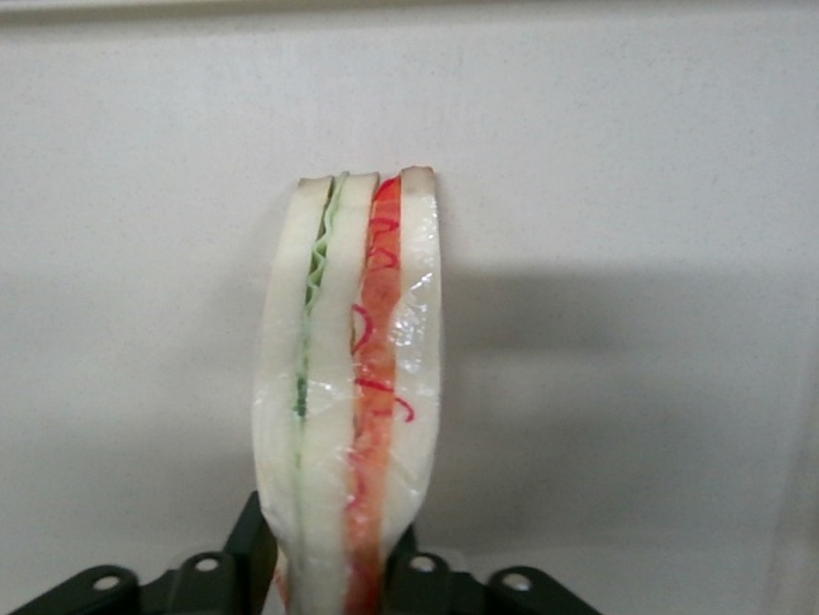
- pre-approach fingertip alignment for the tray near (624, 148): right by 9.7 cm, then up by 11.4 cm
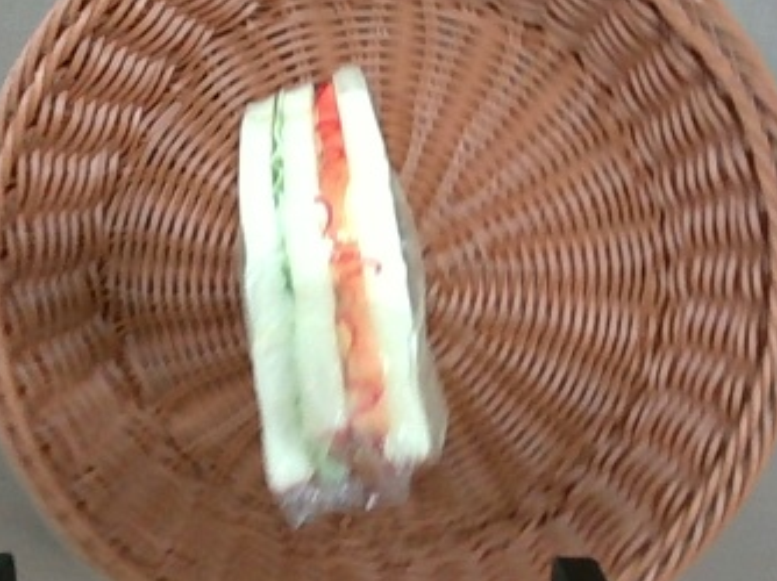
- pre-approach fingertip alignment for the round reddish-brown basket near (592, 140): right by 10.1 cm, then up by 7.5 cm
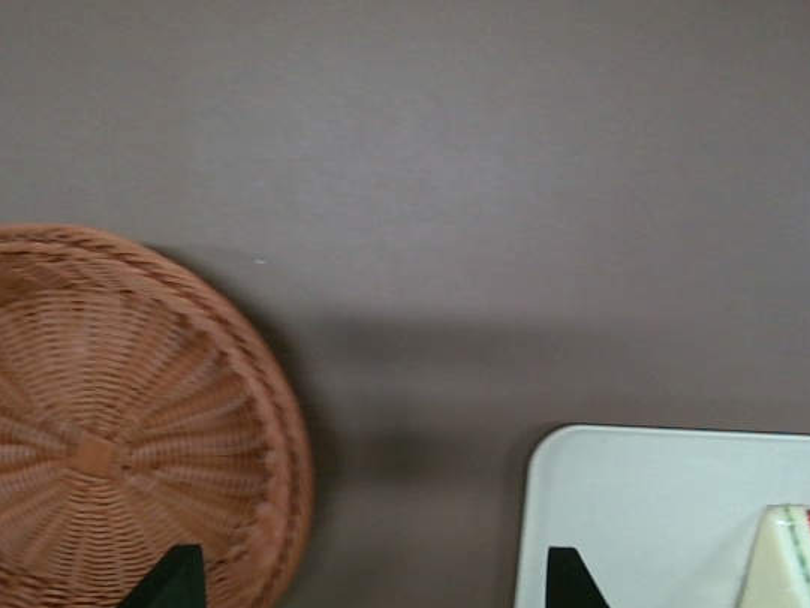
- pre-approach fingertip alignment for the small triangular white-bread sandwich near (803, 605): right by 25.9 cm, then down by 13.5 cm
